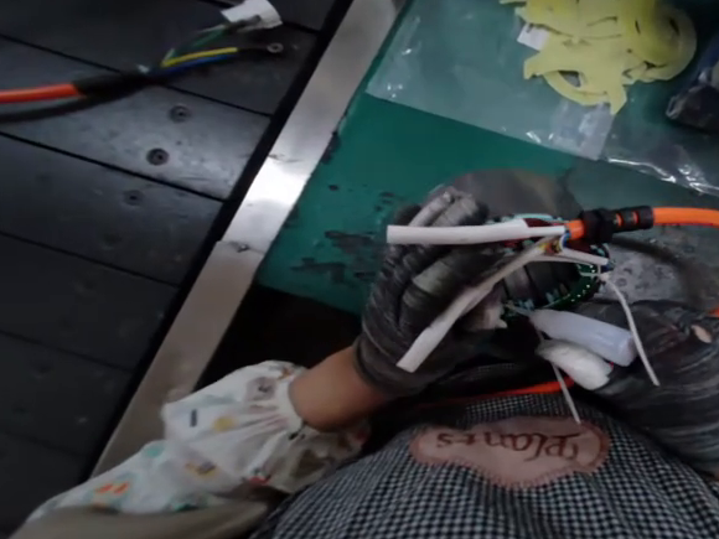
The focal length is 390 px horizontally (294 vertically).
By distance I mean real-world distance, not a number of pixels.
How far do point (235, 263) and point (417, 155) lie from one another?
194 mm

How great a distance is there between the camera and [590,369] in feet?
0.585

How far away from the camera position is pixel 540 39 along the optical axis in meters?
0.296

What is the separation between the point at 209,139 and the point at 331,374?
0.283m

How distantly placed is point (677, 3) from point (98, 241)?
563 mm

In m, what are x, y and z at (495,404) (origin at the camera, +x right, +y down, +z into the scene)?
(0.106, 0.146, 0.297)

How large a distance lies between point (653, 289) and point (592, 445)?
0.547 ft

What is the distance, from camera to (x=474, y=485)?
18.6cm

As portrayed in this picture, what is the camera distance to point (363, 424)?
32.2 cm

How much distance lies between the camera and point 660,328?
0.501ft

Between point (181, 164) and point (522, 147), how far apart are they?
0.940ft

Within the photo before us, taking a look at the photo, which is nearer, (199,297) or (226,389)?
(226,389)

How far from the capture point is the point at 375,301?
22.0 cm

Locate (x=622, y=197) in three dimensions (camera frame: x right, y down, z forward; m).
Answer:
(0.210, -0.082, 0.272)

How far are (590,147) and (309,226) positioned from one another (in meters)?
0.249

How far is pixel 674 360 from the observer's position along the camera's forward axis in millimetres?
143

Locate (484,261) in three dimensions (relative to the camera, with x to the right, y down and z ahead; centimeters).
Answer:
(5.5, -0.5, 16.8)

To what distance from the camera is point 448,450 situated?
225 millimetres

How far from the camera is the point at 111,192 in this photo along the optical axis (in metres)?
0.435
